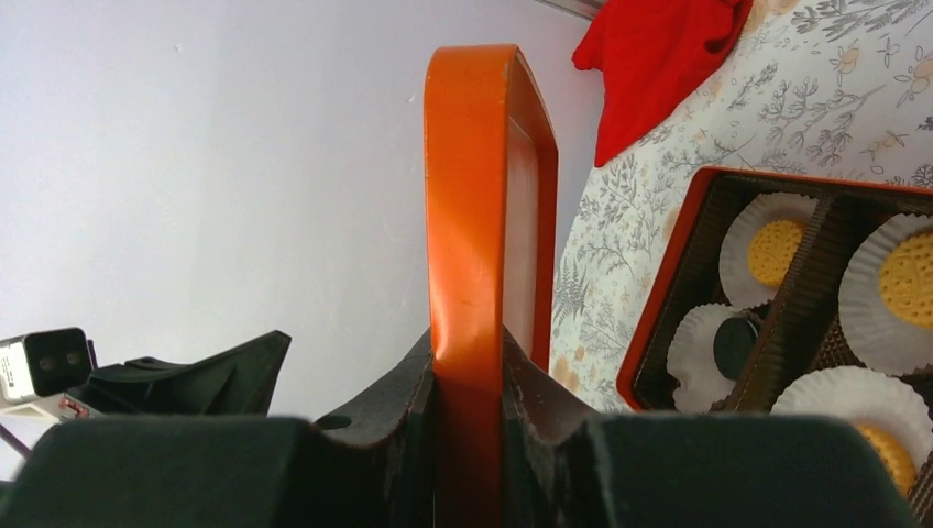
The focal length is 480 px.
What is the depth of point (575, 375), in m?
0.600
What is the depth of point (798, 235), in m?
0.315
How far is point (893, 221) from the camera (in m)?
0.257
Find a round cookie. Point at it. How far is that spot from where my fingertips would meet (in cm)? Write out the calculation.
Where the fingertips would meet: pixel (468, 328), depth: about 14.9 cm
Round cookie: pixel (776, 241), depth: about 33.2 cm
Forward = object depth - fingertip depth = 33.2 - 14.9 = 18.3 cm
Right of the fingertips: about 21.5 cm
Down from the fingertips: about -3.8 cm
Total distance = sqrt(forward^2 + right^2 + down^2) = sqrt(18.3^2 + 21.5^2 + (-3.8)^2) = 28.5 cm
